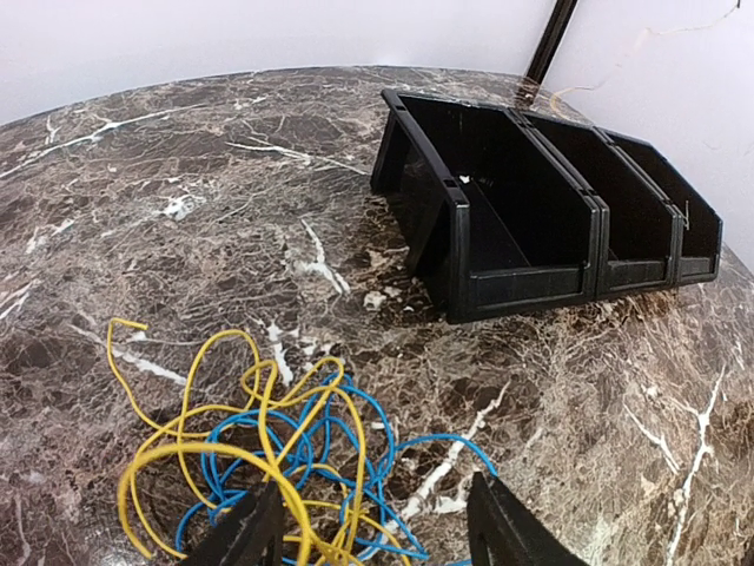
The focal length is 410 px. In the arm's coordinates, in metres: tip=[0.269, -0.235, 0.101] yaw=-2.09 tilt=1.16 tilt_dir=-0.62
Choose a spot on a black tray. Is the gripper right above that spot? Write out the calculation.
Black tray: at (518, 290)
Where the gripper would land: (331, 535)
Gap right in the picture ≈ 0.102 m
Gap up in the picture ≈ 0.130 m
Picture right, in the arm's axes = (cos(yaw), sin(yaw)) = (cos(-2.09), sin(-2.09)) = (-0.496, -0.868)
Picture up, in the arm's axes = (-sin(yaw), cos(yaw)) = (0.868, -0.496)
Move = gap right × picture right + gap up × picture up = 0.102 × (-0.496, -0.868) + 0.130 × (0.868, -0.496) = (0.062, -0.153) m
Target = tip + move = (0.269, -0.235) + (0.062, -0.153) = (0.331, -0.388) m
Length of the move = √(0.062² + (-0.153)²) = 0.165 m
Lined up (within 0.02 m)? 0.165 ≥ 0.02, so no
